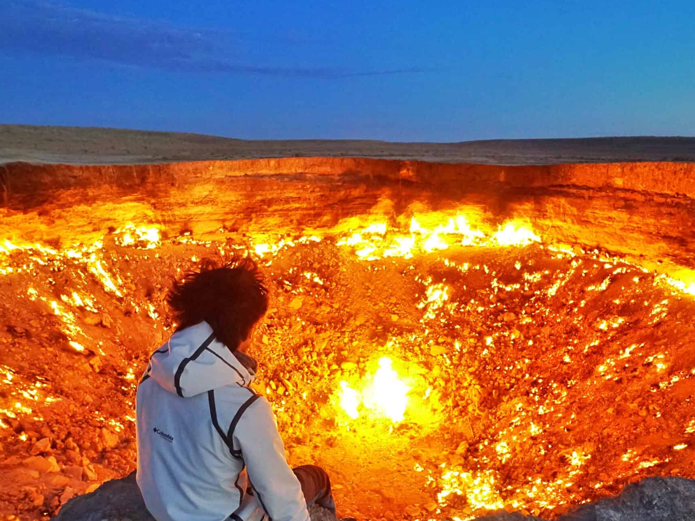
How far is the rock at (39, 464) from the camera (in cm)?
493.0
